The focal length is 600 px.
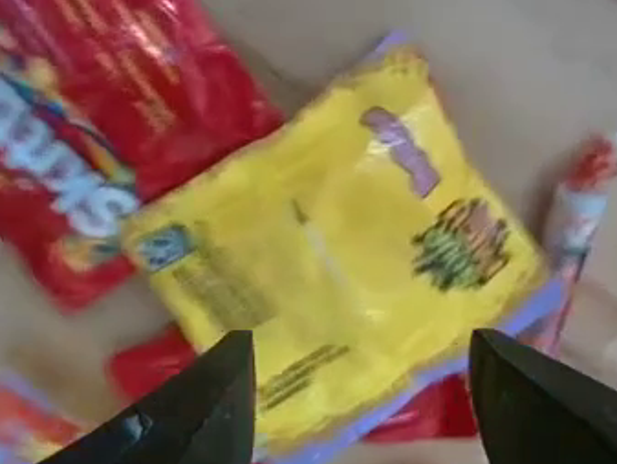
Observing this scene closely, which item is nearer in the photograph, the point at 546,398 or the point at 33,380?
the point at 546,398

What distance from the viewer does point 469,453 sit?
18.0 centimetres

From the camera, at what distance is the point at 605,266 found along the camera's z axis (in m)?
0.162

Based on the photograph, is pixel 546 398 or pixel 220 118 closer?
pixel 546 398

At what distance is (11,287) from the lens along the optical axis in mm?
154

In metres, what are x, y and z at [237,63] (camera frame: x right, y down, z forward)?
(-0.016, -0.038, 0.135)

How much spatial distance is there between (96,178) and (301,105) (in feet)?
0.166

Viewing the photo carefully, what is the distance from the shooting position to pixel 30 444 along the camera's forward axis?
5.99 inches

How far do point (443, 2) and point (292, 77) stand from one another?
3.9 centimetres

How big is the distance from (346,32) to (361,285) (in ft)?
0.192

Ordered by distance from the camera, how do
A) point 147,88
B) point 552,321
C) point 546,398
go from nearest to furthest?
1. point 546,398
2. point 147,88
3. point 552,321

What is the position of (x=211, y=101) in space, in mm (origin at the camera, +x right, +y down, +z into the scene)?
(-22, -29, 136)

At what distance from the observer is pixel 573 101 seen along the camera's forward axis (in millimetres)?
146

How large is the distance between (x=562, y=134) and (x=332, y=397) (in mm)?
88

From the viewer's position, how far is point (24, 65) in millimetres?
131

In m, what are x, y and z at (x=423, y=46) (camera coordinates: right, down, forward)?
(0.027, -0.043, 0.140)

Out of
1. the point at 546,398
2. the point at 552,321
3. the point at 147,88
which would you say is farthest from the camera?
the point at 552,321

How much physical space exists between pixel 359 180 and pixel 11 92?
79mm

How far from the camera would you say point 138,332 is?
6.30 inches

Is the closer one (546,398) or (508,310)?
(546,398)

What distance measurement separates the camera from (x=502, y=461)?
0.094 meters

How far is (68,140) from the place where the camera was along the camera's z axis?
0.136 metres
